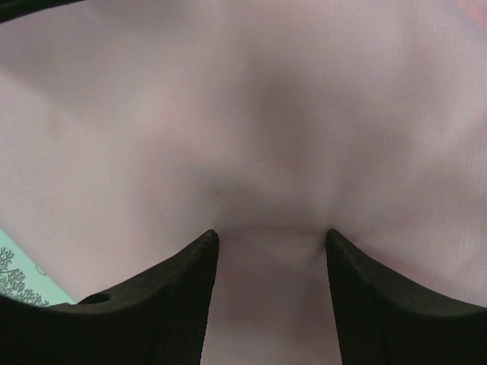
> Fingertips: closer than 2 cm to the pink fabric at [272, 115]? True or false?
false
